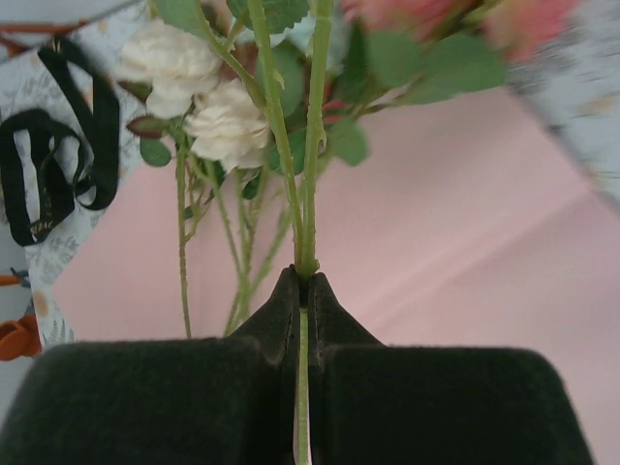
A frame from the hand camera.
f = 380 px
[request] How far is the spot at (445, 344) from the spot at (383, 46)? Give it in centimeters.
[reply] ~20.3 centimeters.
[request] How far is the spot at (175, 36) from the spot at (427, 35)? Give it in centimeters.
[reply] ~15.7 centimeters.
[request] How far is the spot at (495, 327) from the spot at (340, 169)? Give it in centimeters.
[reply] ~15.7 centimeters.
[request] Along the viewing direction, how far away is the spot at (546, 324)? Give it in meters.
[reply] ~0.241 meters.
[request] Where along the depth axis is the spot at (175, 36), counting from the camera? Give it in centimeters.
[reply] ~24.4 centimeters.
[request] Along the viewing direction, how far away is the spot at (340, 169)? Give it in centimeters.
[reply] ~29.3 centimeters.
